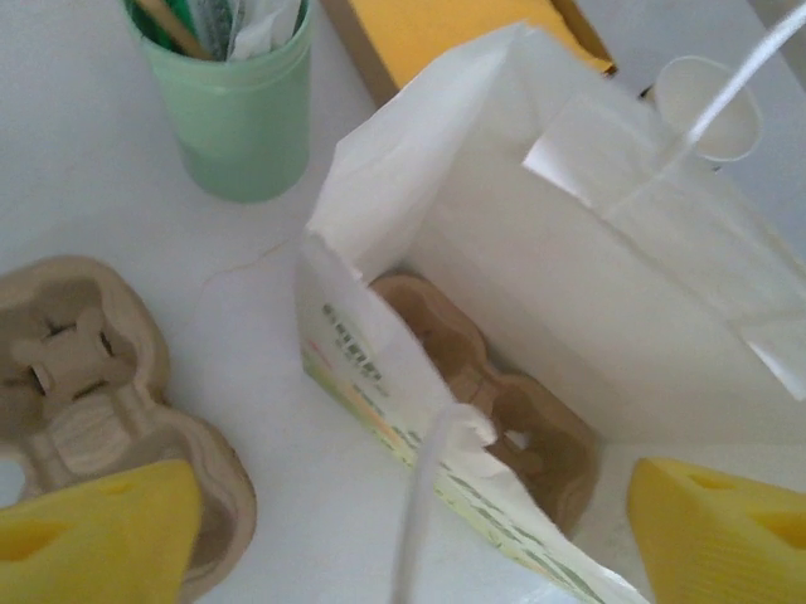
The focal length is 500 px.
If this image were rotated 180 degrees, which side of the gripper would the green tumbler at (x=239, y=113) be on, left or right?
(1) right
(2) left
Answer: 1
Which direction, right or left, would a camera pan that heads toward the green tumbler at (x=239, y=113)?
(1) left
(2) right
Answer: 1
